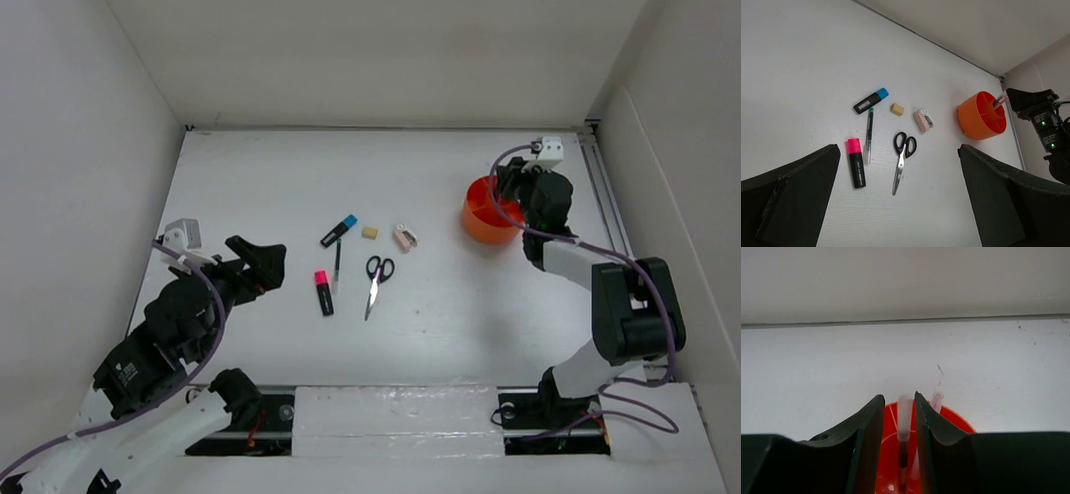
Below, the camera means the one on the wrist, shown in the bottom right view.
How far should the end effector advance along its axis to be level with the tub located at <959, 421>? 13 mm
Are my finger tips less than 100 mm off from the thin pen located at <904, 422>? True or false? true
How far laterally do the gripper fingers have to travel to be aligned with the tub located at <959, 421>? right 59 mm
